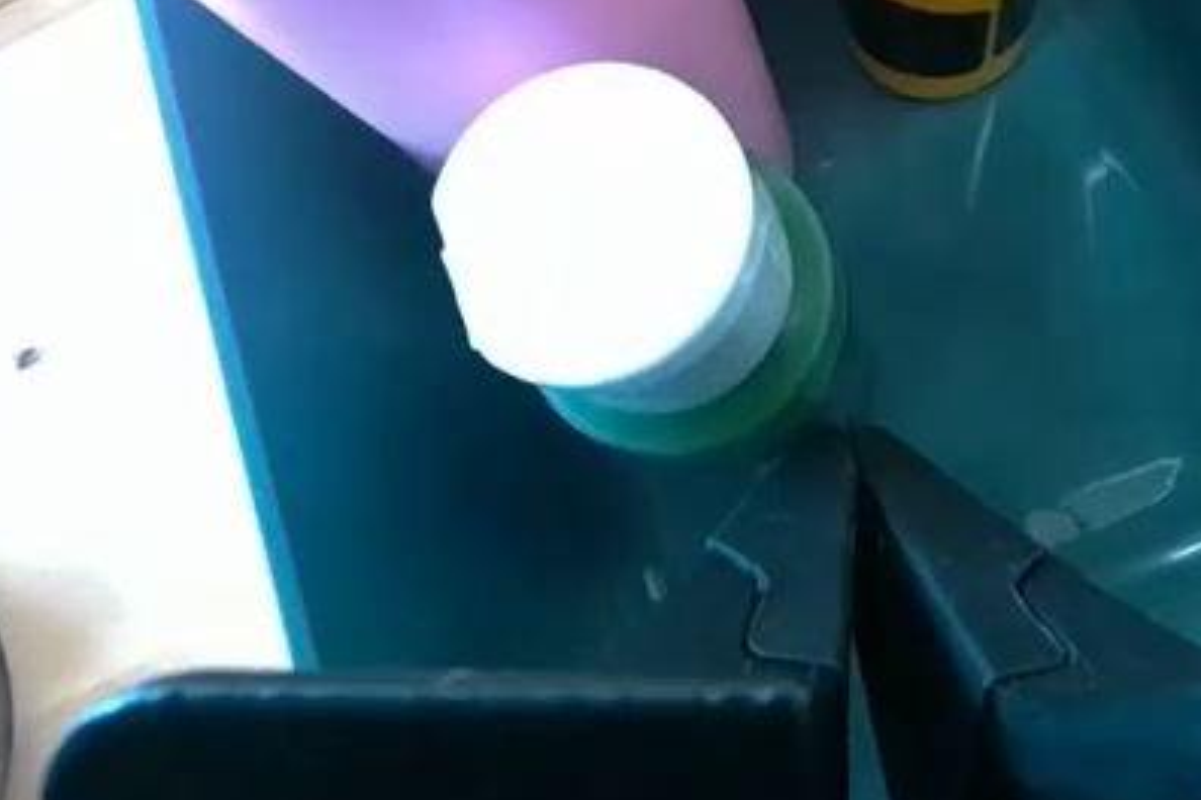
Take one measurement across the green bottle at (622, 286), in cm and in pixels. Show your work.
Real span ≈ 2.4 cm
Edges: (532, 381), (746, 159)
Span in the image = √((746 − 532)² + (381 − 159)²) = 308 px
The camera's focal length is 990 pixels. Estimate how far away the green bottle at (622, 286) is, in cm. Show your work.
Distance = focal length × real span / span in the image = 990 × 2.4 / 308 = 7.7 cm
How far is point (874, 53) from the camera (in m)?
0.170
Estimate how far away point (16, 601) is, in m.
0.192
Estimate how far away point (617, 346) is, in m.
0.074
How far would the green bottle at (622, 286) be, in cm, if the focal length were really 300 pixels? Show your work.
Distance = focal length × real span / span in the image = 300 × 2.4 / 308 = 2.3 cm
